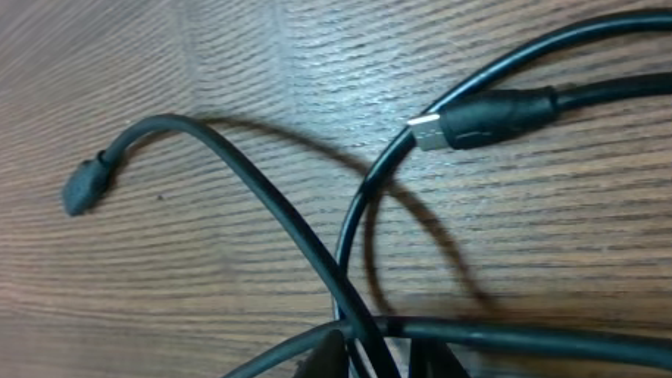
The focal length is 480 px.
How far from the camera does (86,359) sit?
21.3cm

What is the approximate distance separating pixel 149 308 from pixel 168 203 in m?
0.042

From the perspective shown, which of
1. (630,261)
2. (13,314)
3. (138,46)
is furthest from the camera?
(13,314)

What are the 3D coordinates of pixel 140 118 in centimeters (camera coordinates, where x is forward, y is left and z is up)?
(16.9, 6.6, 2.4)

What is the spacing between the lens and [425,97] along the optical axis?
103mm

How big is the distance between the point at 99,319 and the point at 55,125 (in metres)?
0.081

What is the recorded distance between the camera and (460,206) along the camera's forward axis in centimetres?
10.1

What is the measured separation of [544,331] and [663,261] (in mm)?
26

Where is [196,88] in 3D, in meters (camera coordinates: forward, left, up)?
(0.149, 0.042, 0.031)

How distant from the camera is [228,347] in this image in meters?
0.154

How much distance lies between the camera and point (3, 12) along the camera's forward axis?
0.223 metres

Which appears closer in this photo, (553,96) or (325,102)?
(553,96)

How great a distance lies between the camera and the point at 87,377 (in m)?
0.214

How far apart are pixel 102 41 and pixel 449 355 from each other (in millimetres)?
164

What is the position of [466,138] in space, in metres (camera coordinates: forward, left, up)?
(0.095, -0.027, 0.010)

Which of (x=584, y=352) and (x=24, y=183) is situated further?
(x=24, y=183)

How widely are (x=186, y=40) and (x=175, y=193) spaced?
49mm

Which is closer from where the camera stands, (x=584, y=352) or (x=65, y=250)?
(x=584, y=352)

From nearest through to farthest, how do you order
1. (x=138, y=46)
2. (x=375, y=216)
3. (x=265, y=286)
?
(x=375, y=216) → (x=265, y=286) → (x=138, y=46)

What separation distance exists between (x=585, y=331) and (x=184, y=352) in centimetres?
13.1

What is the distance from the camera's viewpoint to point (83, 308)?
209 mm

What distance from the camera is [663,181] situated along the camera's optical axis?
0.253 ft

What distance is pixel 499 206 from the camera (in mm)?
96
